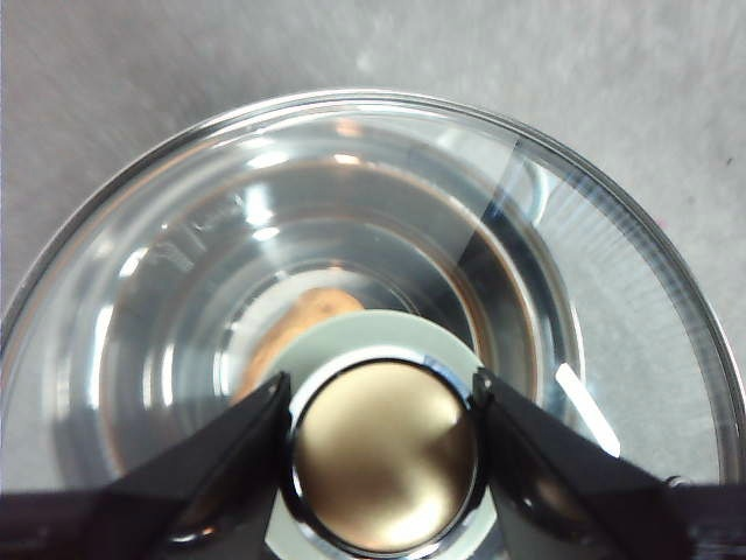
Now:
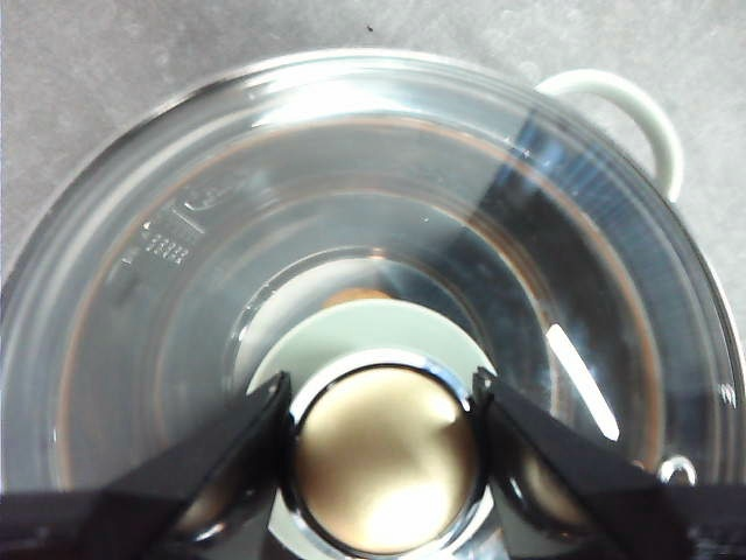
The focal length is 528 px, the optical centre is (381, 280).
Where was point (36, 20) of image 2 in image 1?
[67, 94]
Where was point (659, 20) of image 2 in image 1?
[560, 86]
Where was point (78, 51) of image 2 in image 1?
[101, 118]
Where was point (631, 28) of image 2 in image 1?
[538, 93]
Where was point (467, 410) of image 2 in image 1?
moved
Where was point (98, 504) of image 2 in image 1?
on the gripper
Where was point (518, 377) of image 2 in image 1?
hidden
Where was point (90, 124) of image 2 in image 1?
[110, 174]
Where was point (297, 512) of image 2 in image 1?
moved
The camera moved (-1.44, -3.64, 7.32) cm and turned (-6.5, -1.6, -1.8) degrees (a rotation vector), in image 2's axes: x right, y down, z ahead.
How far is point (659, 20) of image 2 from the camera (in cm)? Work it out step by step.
Same point in image 1: (560, 86)
Lens distortion: small
With the camera's turn undone = (560, 86) rotated by (6.5, 1.6, 1.8) degrees = (593, 19)
Shift in x = 593 - 659 = -66 px
Pixels from centre = 593 - 381 = 212 px
Depth = (focal length * move right - pixels from centre * move ahead) / shift = (528 * (-1.44) - 212 * 7.32) / (-66) = (-760.32 - 1551.84) / (-66) = -2312.16 / (-66) = 35.0 cm
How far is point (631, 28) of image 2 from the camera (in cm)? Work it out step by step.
Same point in image 1: (538, 93)
Lens distortion: small
With the camera's turn undone = (538, 93) rotated by (6.5, 1.6, 1.8) degrees = (569, 26)
Shift in x = 569 - 631 = -62 px
Pixels from centre = 569 - 381 = 188 px
Depth = (focal length * move right - pixels from centre * move ahead) / shift = (528 * (-1.44) - 188 * 7.32) / (-62) = (-760.32 - 1376.16) / (-62) = -2136.48 / (-62) = 34.5 cm
